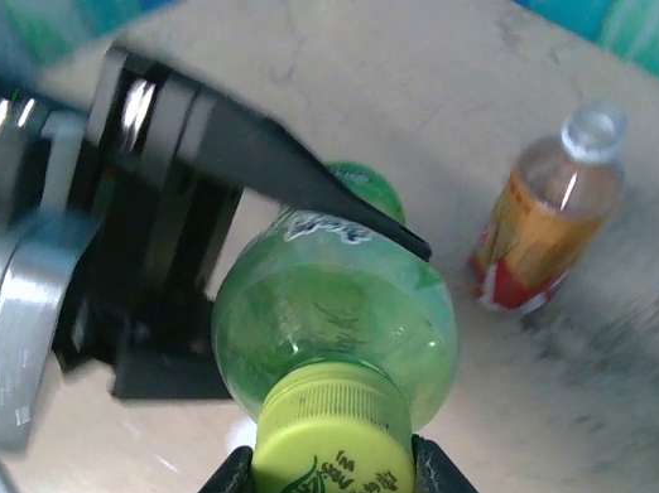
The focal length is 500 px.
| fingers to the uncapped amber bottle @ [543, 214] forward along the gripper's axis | 214 mm |
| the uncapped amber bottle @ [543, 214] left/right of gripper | Right |
